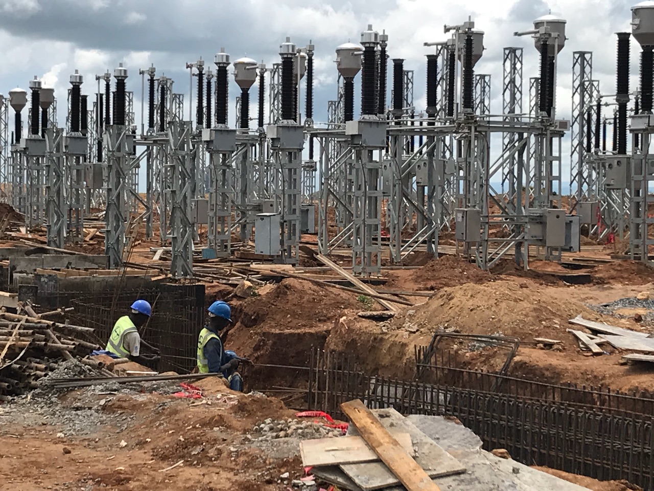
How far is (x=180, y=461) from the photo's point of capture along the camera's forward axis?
26.9 ft

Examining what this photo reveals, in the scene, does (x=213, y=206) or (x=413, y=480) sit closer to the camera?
(x=413, y=480)

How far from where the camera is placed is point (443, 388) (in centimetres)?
1155

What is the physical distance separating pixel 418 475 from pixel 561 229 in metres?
19.2

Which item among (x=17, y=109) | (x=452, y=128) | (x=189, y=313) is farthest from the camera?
(x=17, y=109)

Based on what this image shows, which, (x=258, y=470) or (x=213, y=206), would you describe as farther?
(x=213, y=206)

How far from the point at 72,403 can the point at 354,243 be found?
44.9ft

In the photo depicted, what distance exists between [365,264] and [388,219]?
63.8 feet

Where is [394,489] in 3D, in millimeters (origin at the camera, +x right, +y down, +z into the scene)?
(467, 1679, 6738)

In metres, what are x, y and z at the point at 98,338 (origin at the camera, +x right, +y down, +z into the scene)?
(-3.57, 1.45, 15.31)

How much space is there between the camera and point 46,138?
2783 cm

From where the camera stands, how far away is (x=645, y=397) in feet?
37.1

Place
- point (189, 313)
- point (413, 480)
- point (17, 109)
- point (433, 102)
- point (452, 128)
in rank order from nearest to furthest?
1. point (413, 480)
2. point (189, 313)
3. point (452, 128)
4. point (433, 102)
5. point (17, 109)

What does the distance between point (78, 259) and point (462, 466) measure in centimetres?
1749

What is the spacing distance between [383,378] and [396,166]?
17.6m

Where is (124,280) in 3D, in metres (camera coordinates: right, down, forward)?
(-3.87, 0.66, 18.73)

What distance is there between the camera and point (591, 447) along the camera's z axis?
10102mm

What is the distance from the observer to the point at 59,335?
1220 centimetres

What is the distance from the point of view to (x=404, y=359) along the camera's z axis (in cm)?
1516

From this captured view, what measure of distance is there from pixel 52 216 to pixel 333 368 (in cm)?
1647

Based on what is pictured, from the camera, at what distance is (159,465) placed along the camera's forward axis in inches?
320

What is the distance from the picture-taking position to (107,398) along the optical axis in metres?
10.3

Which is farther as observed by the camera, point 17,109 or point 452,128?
point 17,109
